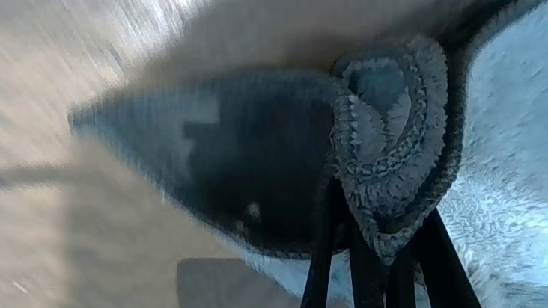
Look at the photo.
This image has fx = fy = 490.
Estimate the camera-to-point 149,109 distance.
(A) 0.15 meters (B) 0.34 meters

(A) 0.15 meters

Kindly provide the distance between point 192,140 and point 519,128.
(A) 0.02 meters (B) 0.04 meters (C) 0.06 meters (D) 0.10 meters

(D) 0.10 meters

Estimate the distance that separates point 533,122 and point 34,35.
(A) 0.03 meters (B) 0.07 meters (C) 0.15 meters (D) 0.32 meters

(C) 0.15 meters

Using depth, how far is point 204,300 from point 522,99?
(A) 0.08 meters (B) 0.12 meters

(B) 0.12 meters

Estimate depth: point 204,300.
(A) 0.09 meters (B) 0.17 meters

(B) 0.17 meters

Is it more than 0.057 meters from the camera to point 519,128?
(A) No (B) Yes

(B) Yes

